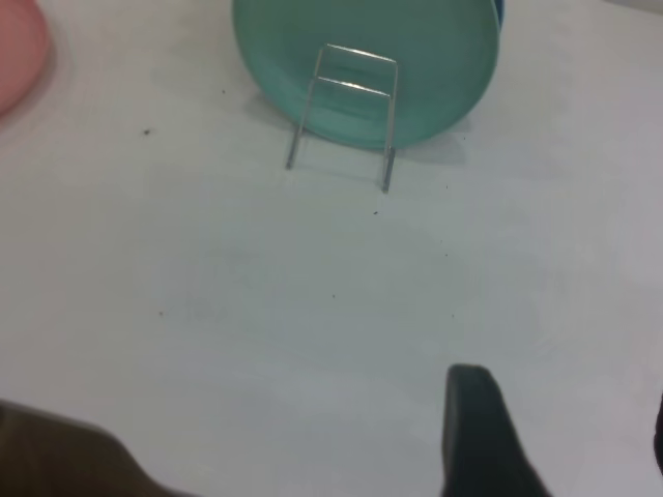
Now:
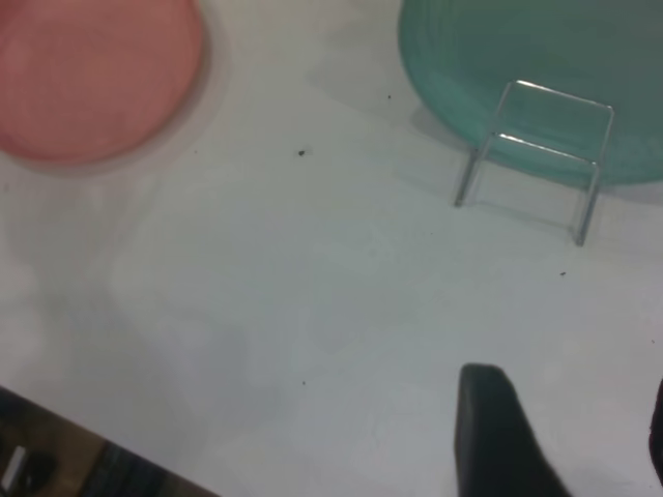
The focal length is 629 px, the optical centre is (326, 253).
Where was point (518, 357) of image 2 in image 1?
[347, 276]
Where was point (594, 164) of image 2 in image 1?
[388, 130]
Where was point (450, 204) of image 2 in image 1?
[282, 166]
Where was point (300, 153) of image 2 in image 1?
[145, 132]
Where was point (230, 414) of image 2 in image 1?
[89, 348]
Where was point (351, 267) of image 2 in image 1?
[200, 218]
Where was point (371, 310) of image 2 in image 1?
[221, 250]
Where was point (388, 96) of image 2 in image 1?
[223, 90]
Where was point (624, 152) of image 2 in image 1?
[408, 118]
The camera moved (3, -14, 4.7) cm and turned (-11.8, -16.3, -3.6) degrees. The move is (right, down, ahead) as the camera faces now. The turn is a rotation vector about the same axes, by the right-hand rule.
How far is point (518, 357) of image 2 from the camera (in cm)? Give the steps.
Match in image 1: (347, 276)
Lens distortion: small
With the camera's turn undone = (347, 276) rotated by (11.8, 16.3, 3.6) degrees = (538, 150)
Shift in y = 150 - 357 = -207 px
Pixels from centre = 150 - 253 = -103 px
Depth = (focal length × move down - pixels from centre × move ahead) / shift = (629 × (-14) - (-103) × 4.7) / (-207) = (-8806 - (-484.1)) / (-207) = -8321.9 / (-207) = 40.2 cm
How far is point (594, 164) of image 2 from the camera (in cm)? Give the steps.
Match in image 1: (388, 130)
Lens distortion: small
With the camera's turn undone = (388, 130) rotated by (11.8, 16.3, 3.6) degrees = (605, -18)
Shift in y = -18 - 164 = -182 px
Pixels from centre = -18 - 253 = -271 px
Depth = (focal length × move down - pixels from centre × move ahead) / shift = (629 × (-14) - (-271) × 4.7) / (-182) = (-8806 - (-1273.7)) / (-182) = -7532.3 / (-182) = 41.4 cm
